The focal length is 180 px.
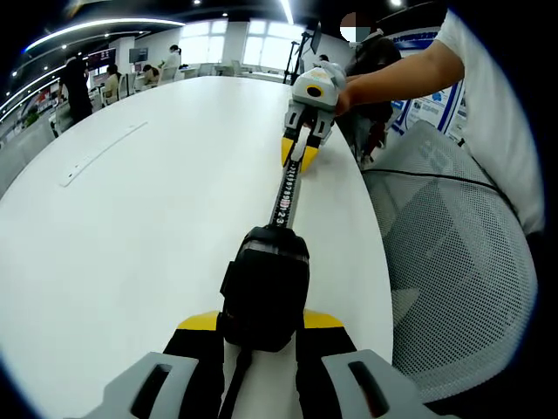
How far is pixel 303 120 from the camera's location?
307 millimetres

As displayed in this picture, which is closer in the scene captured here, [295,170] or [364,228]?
[364,228]

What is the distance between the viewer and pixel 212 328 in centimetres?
8.3

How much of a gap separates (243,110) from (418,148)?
517mm

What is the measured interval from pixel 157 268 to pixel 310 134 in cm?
29.8

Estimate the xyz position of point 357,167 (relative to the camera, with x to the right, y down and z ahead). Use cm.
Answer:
(21.0, -12.9, 39.1)

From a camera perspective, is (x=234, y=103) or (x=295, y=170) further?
(x=234, y=103)

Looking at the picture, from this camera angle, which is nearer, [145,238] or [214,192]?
[145,238]

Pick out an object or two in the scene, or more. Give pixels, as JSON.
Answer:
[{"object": "grey mesh chair", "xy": [453, 271]}]

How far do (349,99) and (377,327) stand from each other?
0.406m

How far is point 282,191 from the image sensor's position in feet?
0.856

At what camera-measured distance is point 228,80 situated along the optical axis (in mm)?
1067

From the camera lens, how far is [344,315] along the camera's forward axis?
0.537ft

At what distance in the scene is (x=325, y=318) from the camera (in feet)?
0.297

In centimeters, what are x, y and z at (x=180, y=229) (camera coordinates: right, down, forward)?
(-10.4, 0.9, 19.7)

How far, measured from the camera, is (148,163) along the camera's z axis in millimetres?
267

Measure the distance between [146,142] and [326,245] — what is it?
40.9 centimetres

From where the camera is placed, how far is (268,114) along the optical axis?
526 millimetres
